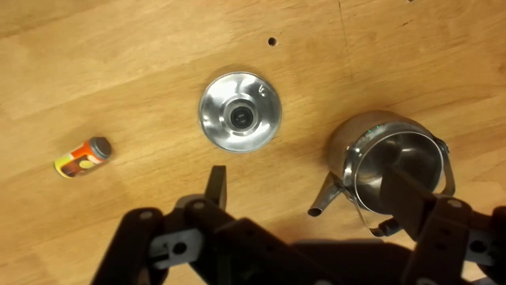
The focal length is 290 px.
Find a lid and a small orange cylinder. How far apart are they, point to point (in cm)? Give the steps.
Lid: pixel (221, 131), depth ≈ 33.4 cm
Small orange cylinder: pixel (83, 157), depth ≈ 31.6 cm
Gap in the image plane ≈ 15.2 cm
Depth gap = 33.4 - 31.6 = 1.8 cm
Distance = √(gap in the image plane² + depth gap²) = √(15.2² + 1.8²) = 15.3 cm
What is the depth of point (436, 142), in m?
0.300
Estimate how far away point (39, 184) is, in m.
0.351
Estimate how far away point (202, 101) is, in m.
0.325
